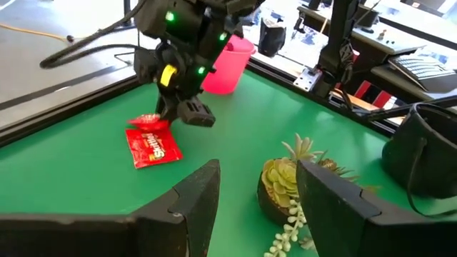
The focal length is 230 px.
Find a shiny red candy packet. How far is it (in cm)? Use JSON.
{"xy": [148, 122], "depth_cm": 38.6}
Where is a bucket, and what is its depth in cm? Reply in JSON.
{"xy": [219, 83], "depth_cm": 54.3}
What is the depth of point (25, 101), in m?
1.504
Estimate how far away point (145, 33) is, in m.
0.276
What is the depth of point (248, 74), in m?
0.689
